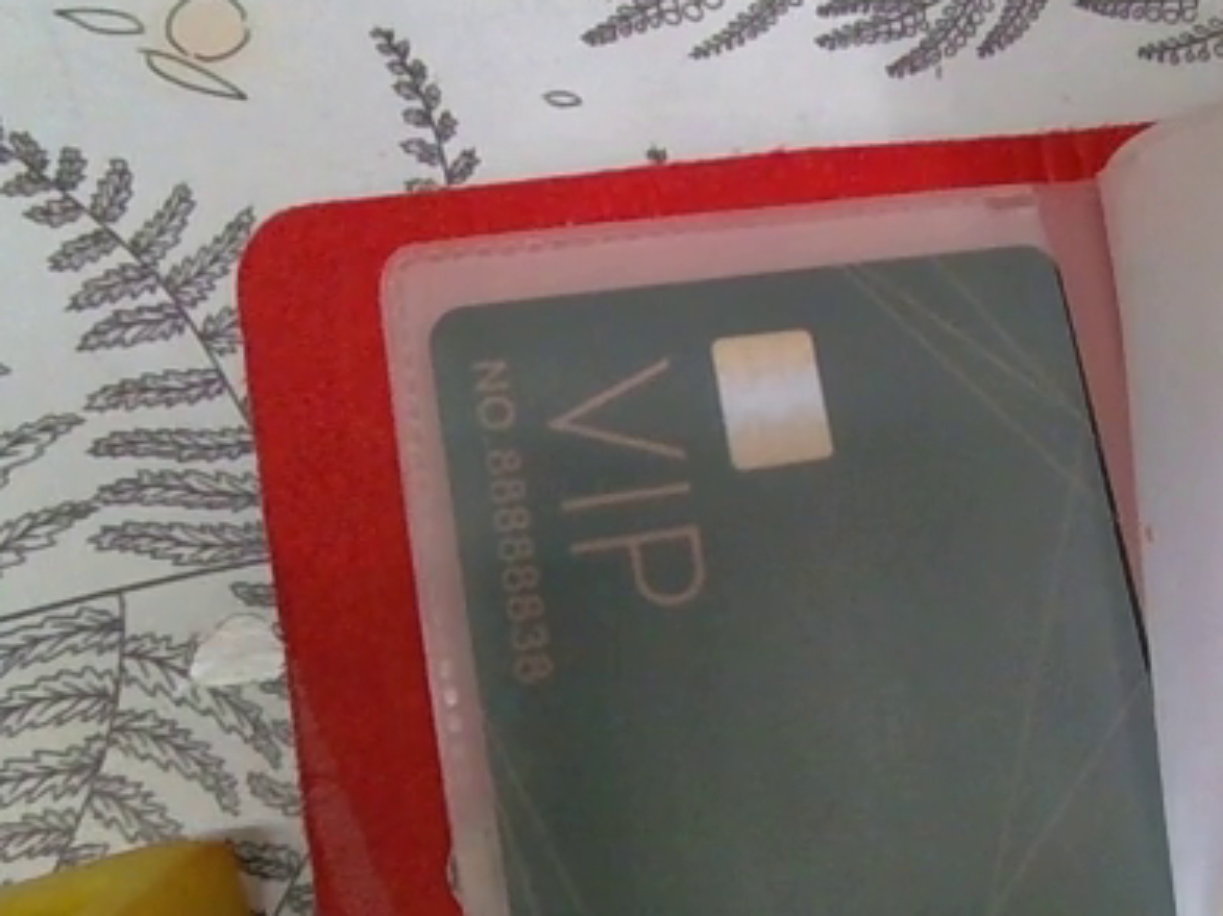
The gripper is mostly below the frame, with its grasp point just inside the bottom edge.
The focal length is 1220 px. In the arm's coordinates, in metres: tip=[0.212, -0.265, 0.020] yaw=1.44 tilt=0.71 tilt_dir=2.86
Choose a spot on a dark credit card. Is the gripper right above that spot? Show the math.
Dark credit card: at (805, 633)
Going straight down, the gripper lands at: (772, 894)
Gap right in the image ~ 0.002 m
Gap up in the image ~ 0.019 m
Image right, in the arm's axes = (cos(yaw), sin(yaw)) = (cos(1.44), sin(1.44)) = (0.130, 0.991)
Image up, in the arm's axes = (-sin(yaw), cos(yaw)) = (-0.991, 0.130)
Move = gap right * image right + gap up * image up = 0.002 * (0.130, 0.991) + 0.019 * (-0.991, 0.130) = (-0.019, 0.004) m
Goal = tip + move = (0.212, -0.265) + (-0.019, 0.004) = (0.193, -0.261) m
Length of the move = sqrt((-0.019)**2 + 0.004**2) = 0.019 m
Lined up (within 0.02 m)? 0.019 < 0.02, so yes
